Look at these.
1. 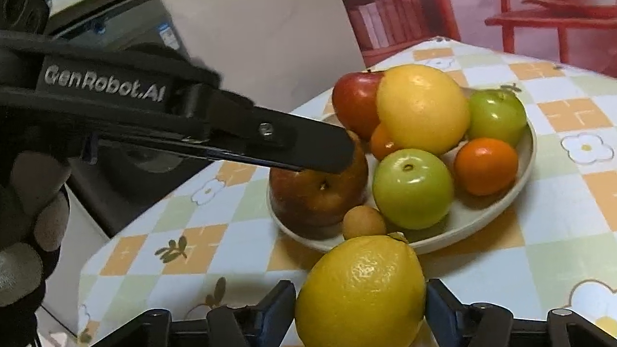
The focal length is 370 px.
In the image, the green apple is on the right.
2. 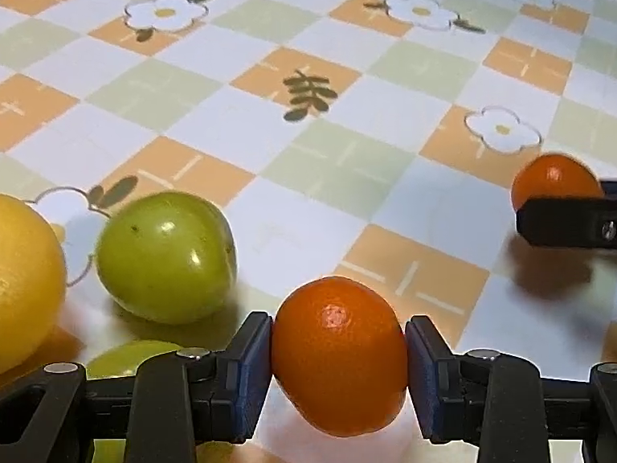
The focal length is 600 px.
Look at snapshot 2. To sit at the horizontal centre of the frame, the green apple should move right.
